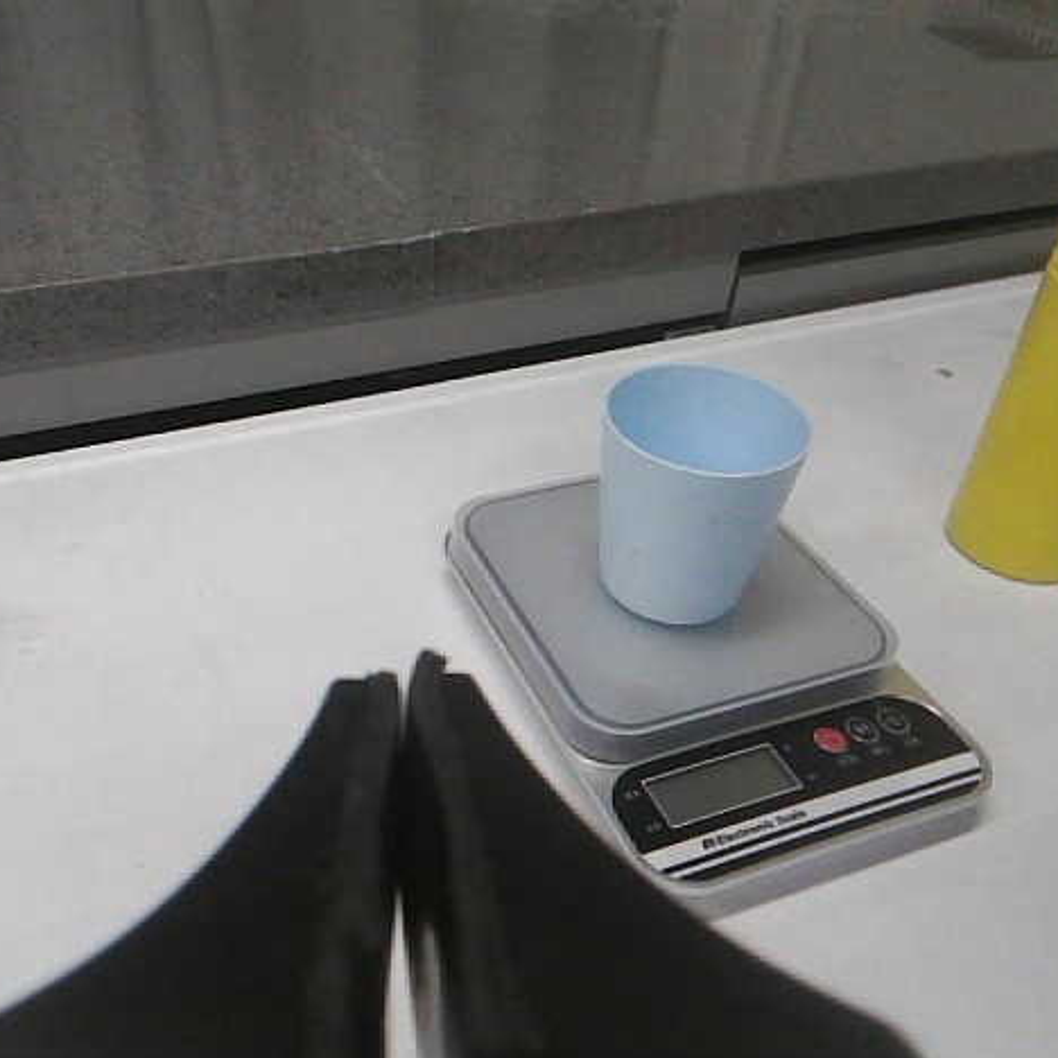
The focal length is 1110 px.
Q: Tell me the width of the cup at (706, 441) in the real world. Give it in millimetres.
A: Approximately 65 mm.
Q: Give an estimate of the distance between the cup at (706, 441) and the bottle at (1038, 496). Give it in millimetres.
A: ~172 mm
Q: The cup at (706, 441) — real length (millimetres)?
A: 100 mm, roughly.
